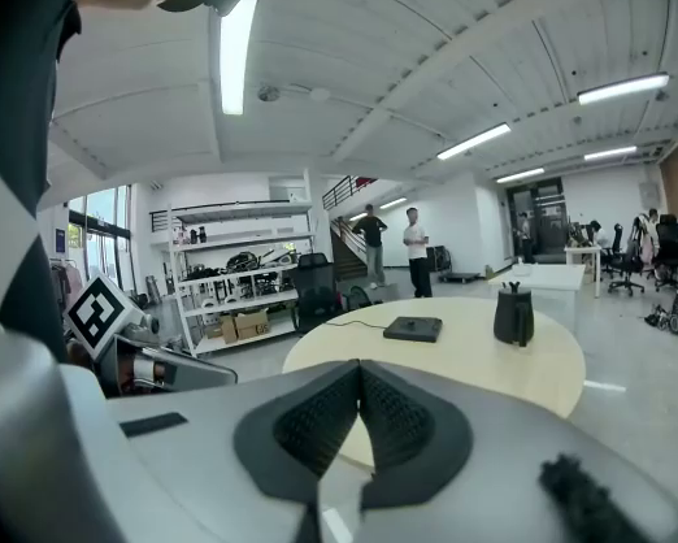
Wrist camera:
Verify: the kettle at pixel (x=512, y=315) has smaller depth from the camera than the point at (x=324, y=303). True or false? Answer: true
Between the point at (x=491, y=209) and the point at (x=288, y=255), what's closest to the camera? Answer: the point at (x=288, y=255)
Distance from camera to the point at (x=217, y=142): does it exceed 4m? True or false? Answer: false
